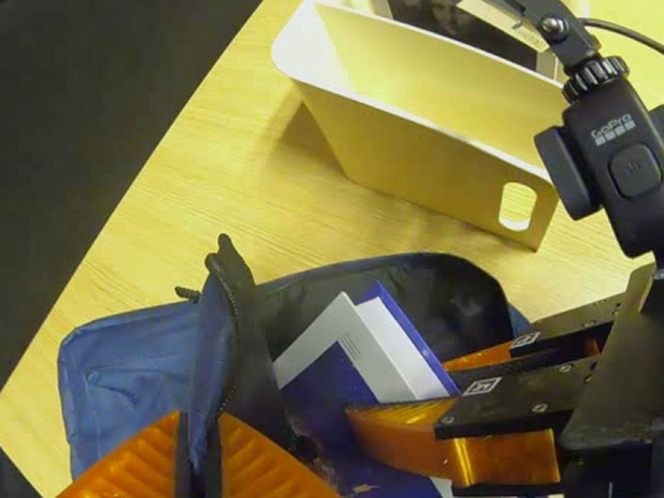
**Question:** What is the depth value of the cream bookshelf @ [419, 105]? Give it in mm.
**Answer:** The range from the camera to the cream bookshelf @ [419, 105] is 437 mm.

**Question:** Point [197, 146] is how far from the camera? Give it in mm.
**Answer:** Point [197, 146] has a depth from the camera of 558 mm.

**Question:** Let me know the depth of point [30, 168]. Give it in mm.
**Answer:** Seen from the camera, point [30, 168] lies at a depth of 384 mm.

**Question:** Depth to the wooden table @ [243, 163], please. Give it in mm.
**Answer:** In this image, the depth of the wooden table @ [243, 163] is roughly 537 mm.

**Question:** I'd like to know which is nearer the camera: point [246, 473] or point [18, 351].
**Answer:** Weighing point [246, 473] against point [18, 351] for camera distance, the nearer is point [246, 473].

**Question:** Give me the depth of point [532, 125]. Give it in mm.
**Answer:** The distance from the camera to point [532, 125] is 383 mm.

